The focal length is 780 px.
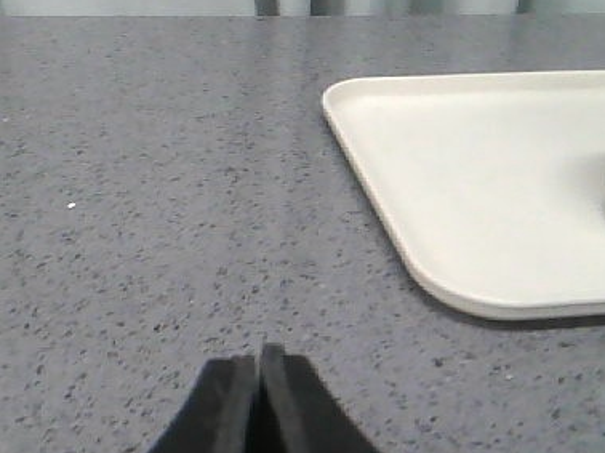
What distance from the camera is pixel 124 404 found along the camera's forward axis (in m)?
0.252

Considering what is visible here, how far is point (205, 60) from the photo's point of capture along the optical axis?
0.515 m

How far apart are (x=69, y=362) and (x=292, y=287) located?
0.091 meters

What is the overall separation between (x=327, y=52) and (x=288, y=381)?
0.459 meters

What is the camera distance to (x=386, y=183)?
386 millimetres

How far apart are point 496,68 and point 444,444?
346mm

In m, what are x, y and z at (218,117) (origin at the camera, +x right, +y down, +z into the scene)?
(-0.048, -0.062, 0.443)

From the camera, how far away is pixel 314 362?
0.276m

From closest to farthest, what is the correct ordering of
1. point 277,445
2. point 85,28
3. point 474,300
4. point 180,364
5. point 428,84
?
point 277,445, point 180,364, point 474,300, point 428,84, point 85,28

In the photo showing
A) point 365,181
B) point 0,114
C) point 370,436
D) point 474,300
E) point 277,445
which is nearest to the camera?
point 277,445

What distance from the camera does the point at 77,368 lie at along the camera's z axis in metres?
0.264

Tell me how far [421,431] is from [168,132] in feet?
0.768

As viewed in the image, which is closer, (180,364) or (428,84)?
(180,364)

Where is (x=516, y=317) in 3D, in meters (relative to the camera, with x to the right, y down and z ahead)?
(0.079, 0.034, 0.296)

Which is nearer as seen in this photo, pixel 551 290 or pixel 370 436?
pixel 370 436

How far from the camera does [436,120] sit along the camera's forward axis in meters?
0.451

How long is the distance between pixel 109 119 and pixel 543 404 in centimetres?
27.6

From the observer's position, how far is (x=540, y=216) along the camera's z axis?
0.368 m

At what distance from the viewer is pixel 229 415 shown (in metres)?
0.098

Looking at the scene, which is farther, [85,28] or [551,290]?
[85,28]

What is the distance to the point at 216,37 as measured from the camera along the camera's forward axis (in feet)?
1.817

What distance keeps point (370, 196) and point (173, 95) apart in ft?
0.545

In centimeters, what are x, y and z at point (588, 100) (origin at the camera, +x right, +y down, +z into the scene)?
(17.2, -7.6, 48.8)
